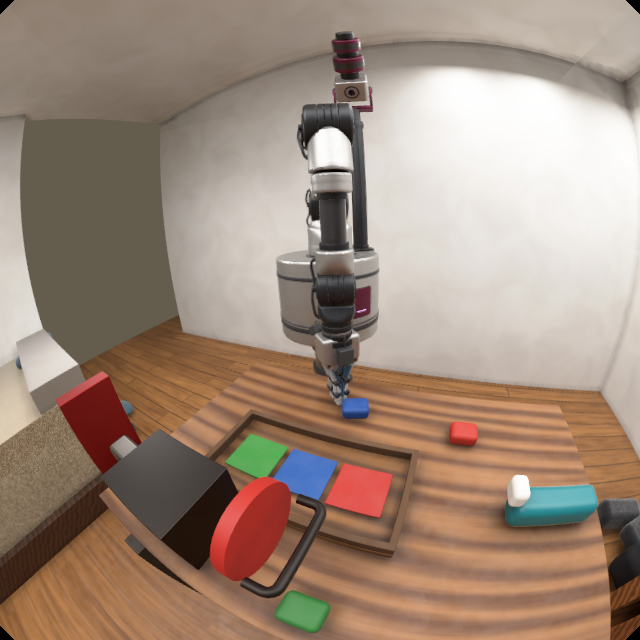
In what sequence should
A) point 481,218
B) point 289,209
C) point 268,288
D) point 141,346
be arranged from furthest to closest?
point 141,346
point 268,288
point 289,209
point 481,218

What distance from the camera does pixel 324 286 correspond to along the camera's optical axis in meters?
0.489

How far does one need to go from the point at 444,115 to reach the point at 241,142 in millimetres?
1678

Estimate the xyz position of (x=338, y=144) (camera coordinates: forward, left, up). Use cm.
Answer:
(39.1, -3.2, 30.3)

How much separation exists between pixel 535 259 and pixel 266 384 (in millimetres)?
1877

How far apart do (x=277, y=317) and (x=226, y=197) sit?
4.055ft

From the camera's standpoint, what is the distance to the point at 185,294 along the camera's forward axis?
9.457 ft

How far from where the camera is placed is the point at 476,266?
1.606m

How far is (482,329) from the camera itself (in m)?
1.732

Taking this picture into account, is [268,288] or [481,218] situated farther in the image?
[268,288]

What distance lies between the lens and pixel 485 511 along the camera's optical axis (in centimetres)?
29.6

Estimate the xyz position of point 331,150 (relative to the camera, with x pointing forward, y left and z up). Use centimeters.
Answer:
(39.0, -2.0, 28.8)

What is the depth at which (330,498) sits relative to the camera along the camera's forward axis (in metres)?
0.354

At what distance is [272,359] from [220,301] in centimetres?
85.6

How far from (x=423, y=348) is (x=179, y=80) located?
310.9 centimetres

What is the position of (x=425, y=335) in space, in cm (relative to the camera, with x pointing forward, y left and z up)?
(193.8, -81.0, -11.9)

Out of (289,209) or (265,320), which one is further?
(265,320)

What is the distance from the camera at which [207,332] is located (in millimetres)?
2941

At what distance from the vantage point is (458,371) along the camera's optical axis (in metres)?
1.920

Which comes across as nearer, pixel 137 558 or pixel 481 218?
pixel 137 558

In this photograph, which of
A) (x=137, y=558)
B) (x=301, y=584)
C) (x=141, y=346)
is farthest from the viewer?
(x=141, y=346)

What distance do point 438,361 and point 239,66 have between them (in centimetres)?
296.7

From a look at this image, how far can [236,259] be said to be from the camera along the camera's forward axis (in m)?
2.395
